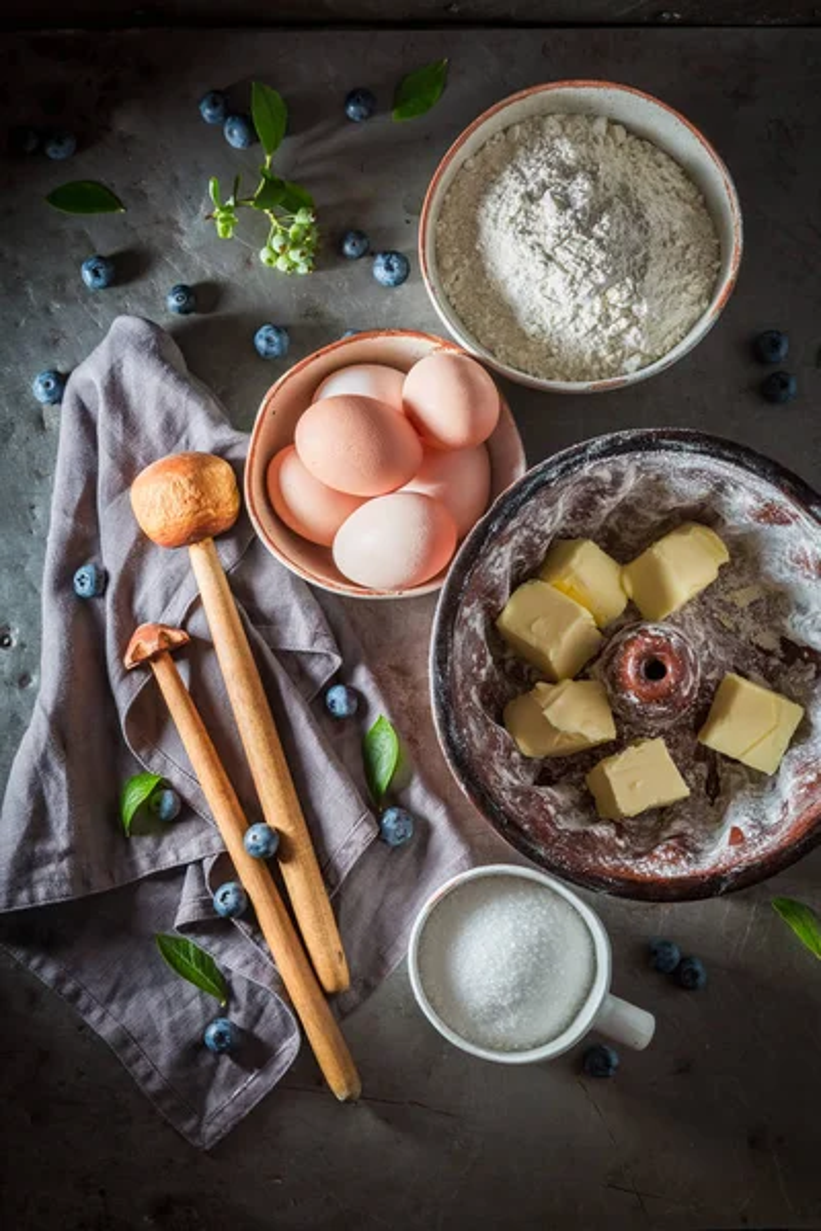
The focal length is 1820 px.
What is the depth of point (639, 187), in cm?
83.7
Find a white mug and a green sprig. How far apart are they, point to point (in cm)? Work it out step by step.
White mug: at (588, 1014), depth ≈ 80.5 cm
Green sprig: at (271, 195), depth ≈ 85.7 cm
Gap across the image ≈ 40.0 cm
Depth gap = 85.7 − 80.5 = 5.2 cm
Distance = √(gap across the image² + depth gap²) = √(40.0² + 5.2²) = 40.3 cm
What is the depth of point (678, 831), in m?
0.806
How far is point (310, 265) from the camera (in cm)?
88.4
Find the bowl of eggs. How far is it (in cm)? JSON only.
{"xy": [378, 462], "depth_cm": 78.5}
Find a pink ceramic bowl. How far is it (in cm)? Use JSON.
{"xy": [282, 435], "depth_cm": 84.4}
